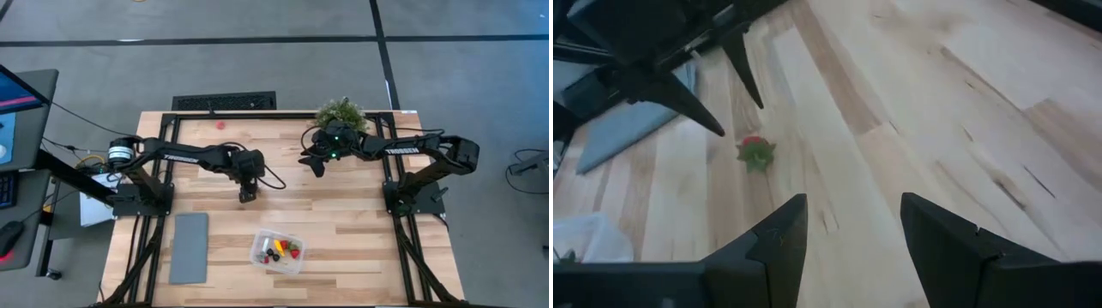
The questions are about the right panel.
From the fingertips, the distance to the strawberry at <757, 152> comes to 195 millimeters.
